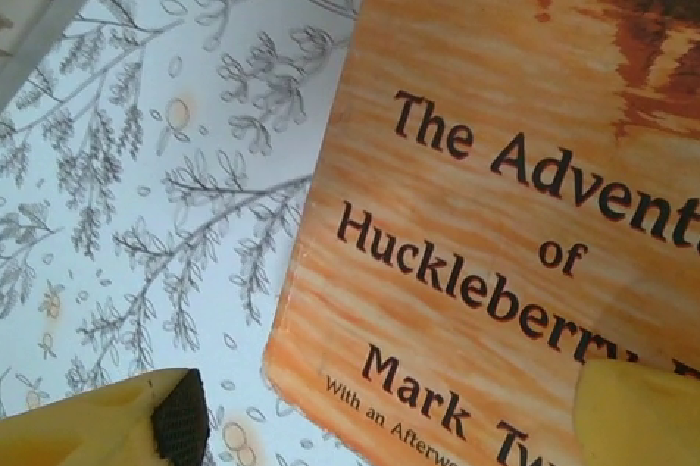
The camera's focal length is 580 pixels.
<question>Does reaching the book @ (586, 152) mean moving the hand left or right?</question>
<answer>right</answer>
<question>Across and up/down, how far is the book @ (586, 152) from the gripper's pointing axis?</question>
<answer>2.9 cm to the right; 3.8 cm up</answer>
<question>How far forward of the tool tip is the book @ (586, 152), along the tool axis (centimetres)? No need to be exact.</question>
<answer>approx. 1 centimetre</answer>
